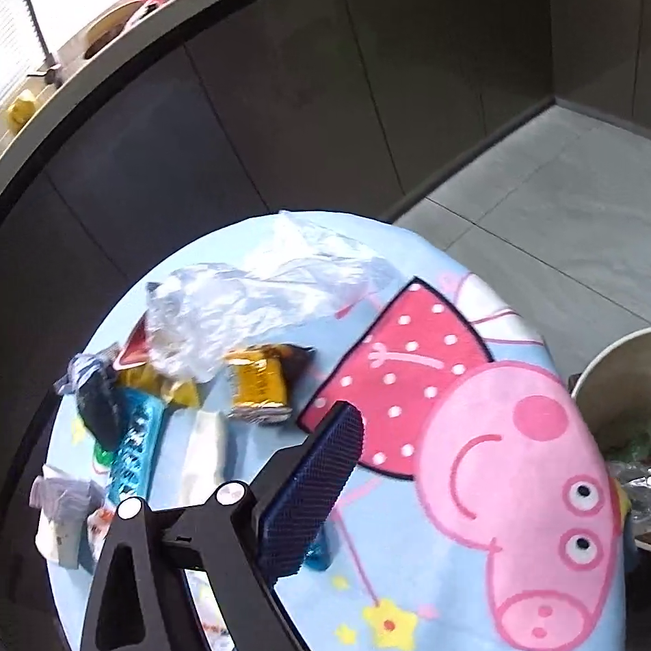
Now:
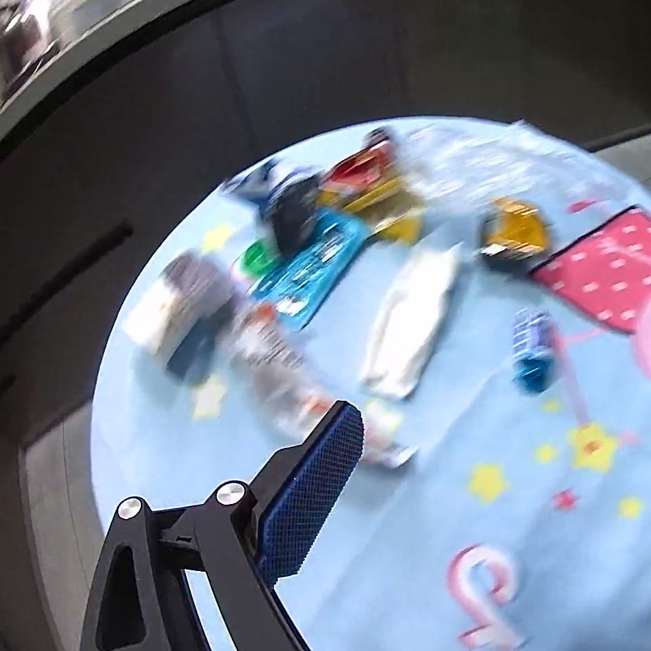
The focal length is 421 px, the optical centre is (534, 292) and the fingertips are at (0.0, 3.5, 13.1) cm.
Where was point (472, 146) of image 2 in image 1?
[200, 290]
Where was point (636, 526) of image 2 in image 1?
out of view
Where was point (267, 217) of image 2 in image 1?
[82, 420]
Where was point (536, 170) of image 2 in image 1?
[256, 302]
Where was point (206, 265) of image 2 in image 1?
[51, 485]
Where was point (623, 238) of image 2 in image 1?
[397, 337]
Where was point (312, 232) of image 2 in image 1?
[121, 420]
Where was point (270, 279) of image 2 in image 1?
[113, 471]
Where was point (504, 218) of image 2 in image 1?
[238, 376]
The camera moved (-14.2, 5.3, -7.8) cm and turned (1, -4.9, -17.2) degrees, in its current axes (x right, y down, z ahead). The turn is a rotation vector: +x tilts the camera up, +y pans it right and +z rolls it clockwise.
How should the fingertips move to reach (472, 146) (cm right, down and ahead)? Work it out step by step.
Same point in image 1: (200, 290)
Lens distortion: too large to triangulate
Depth by eye ≈ 30.6 cm
Right of the camera ≈ -4.7 cm
Down from the camera ≈ -11.1 cm
From the fingertips = (right, down, depth) - fingertips = (-4.7, -11.1, 30.6) - (0.0, 3.5, 13.1) = (-4.7, -14.6, 17.5) cm
Between the fingers? no
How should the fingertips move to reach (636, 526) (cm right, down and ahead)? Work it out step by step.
Same point in image 1: out of view, so can't triangulate
Depth by eye ≈ 20.8 cm
Right of the camera ≈ 5.9 cm
Down from the camera ≈ 13.3 cm
From the fingertips = (right, down, depth) - fingertips = (5.9, 13.3, 20.8) - (0.0, 3.5, 13.1) = (5.9, 9.8, 7.7) cm
Between the fingers? no
